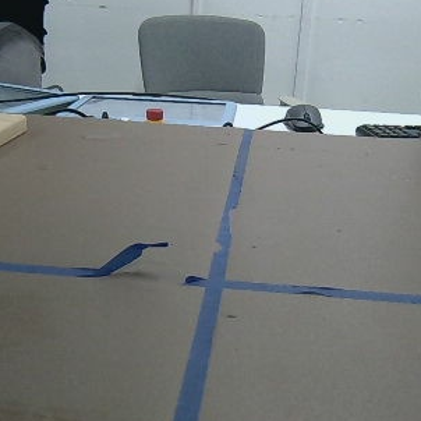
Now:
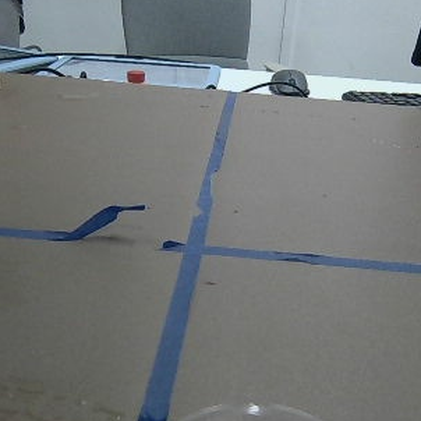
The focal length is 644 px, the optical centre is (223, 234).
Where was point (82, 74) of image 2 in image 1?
[104, 114]
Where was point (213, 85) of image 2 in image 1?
[230, 123]
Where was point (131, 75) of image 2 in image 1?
[150, 113]
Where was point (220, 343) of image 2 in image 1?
[242, 373]
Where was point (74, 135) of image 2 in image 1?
[98, 175]
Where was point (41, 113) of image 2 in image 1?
[66, 154]
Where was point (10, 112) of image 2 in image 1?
[37, 153]
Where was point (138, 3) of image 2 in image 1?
[155, 42]
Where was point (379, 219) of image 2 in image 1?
[393, 252]
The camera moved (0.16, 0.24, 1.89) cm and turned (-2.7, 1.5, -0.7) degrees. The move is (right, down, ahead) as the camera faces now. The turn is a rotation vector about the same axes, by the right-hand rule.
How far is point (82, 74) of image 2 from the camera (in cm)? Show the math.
Match in image 1: (104, 114)
Lens distortion: small
Without the rotation = (104, 114) rotated by (2.7, -1.5, 0.7) degrees = (87, 80)
Parallax in y = 80 - 74 = 6 px, too small to triangulate
Estimated depth ≈ 107.0 cm
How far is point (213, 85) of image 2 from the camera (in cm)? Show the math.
Match in image 1: (230, 123)
Lens distortion: small
Without the rotation = (230, 123) rotated by (2.7, -1.5, 0.7) degrees = (215, 91)
Parallax in y = 91 - 85 = 6 px, too small to triangulate
Estimated depth ≈ 108.8 cm
